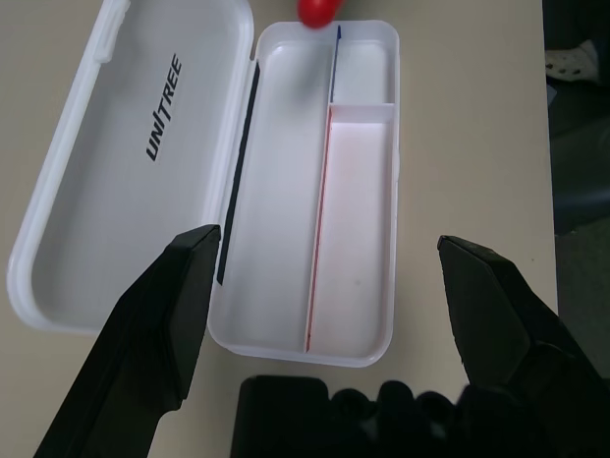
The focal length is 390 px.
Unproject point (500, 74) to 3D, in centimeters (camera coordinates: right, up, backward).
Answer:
(11.4, 9.0, -22.5)

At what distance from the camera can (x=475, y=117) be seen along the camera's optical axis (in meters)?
0.218

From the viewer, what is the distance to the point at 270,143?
0.224 meters

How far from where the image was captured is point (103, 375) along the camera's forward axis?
2.64 inches

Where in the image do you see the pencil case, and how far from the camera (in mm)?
(363,238), 197 mm

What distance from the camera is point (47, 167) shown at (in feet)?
0.389

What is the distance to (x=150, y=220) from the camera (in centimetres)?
16.4

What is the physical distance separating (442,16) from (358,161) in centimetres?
12.0

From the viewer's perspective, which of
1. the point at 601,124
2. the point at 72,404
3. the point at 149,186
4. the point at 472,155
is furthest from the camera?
the point at 601,124

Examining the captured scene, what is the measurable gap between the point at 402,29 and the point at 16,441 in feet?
1.022

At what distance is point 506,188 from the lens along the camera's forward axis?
20.0 cm

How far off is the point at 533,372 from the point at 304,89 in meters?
0.200

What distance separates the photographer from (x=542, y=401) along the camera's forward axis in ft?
0.237

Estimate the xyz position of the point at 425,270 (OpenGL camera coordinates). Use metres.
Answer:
(0.059, -0.021, -0.191)

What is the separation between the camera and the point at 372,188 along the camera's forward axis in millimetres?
208

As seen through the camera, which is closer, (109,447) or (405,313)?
(109,447)

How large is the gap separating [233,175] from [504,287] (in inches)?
6.14

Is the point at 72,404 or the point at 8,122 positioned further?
the point at 8,122
